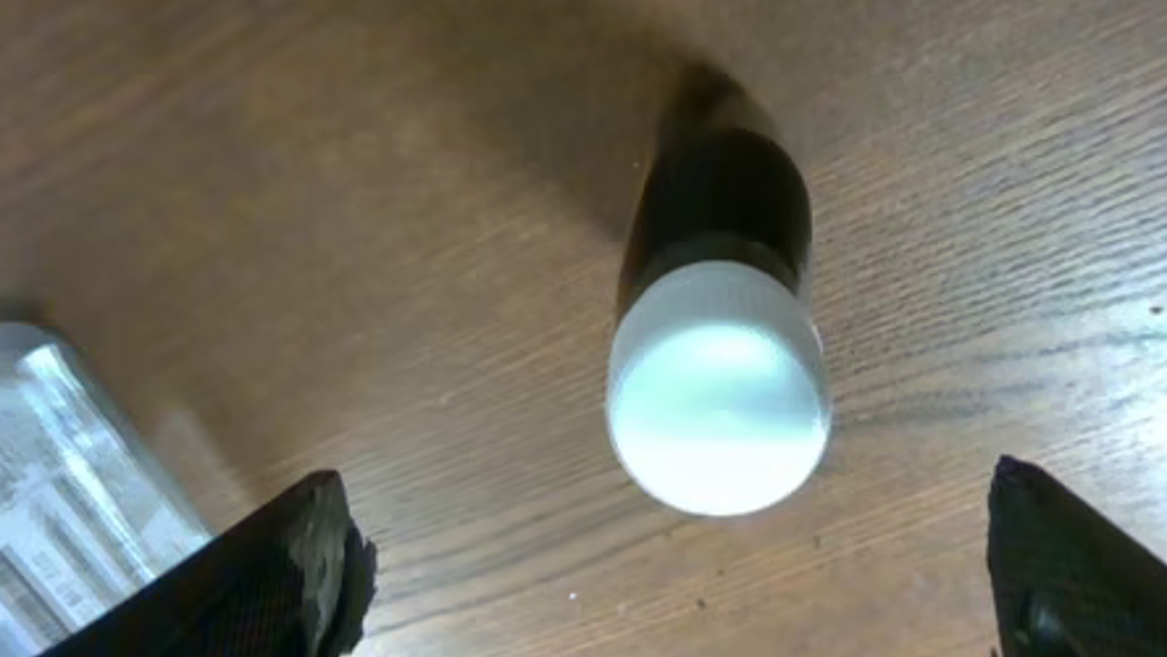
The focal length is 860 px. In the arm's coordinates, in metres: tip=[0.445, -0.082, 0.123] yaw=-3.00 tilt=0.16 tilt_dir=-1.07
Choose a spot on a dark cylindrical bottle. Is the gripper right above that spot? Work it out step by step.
Dark cylindrical bottle: at (716, 377)
Going straight down, the gripper lands at: (642, 443)
Error right in the picture ≈ 0.009 m
Error up in the picture ≈ 0.010 m
Picture right, in the arm's axes = (cos(yaw), sin(yaw)) = (cos(-3.00), sin(-3.00)) = (-0.990, -0.141)
Picture up, in the arm's axes = (-sin(yaw), cos(yaw)) = (0.141, -0.990)
Move = error right · picture right + error up · picture up = 0.009 · (-0.990, -0.141) + 0.010 · (0.141, -0.990) = (-0.007, -0.011) m
Goal = tip + move = (0.445, -0.082) + (-0.007, -0.011) = (0.438, -0.093) m
Length of the move = √((-0.007)² + (-0.011)²) = 0.013 m
Lined up (within 0.02 m)? 0.013 < 0.02, so yes
